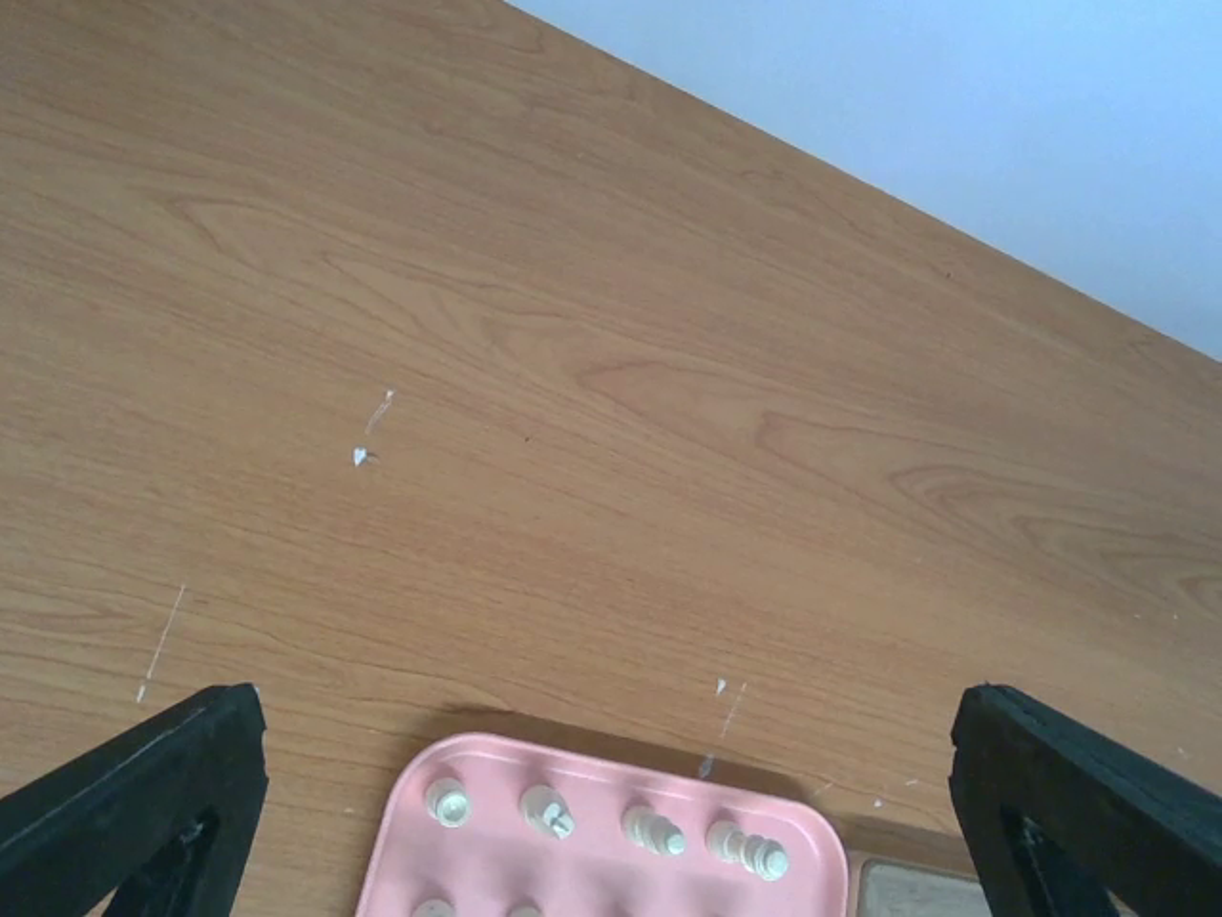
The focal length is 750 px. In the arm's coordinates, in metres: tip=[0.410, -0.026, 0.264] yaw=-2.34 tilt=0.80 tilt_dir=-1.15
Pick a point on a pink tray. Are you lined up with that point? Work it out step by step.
Pink tray: at (493, 864)
Where the gripper would land if it went straight down: (402, 701)
Gap right in the image ≈ 0.041 m
Gap up in the image ≈ -0.066 m
Image right, in the arm's axes = (cos(yaw), sin(yaw)) = (cos(-2.34), sin(-2.34)) = (-0.696, -0.718)
Image up, in the arm's axes = (-sin(yaw), cos(yaw)) = (0.718, -0.696)
Move = gap right × image right + gap up × image up = 0.041 × (-0.696, -0.718) + (-0.066) × (0.718, -0.696) = (-0.076, 0.016) m
Target = tip + move = (0.410, -0.026) + (-0.076, 0.016) = (0.334, -0.010) m
Length of the move = √((-0.076)² + 0.016²) = 0.078 m
Lined up (within 0.02 m)? 0.078 ≥ 0.02, so no
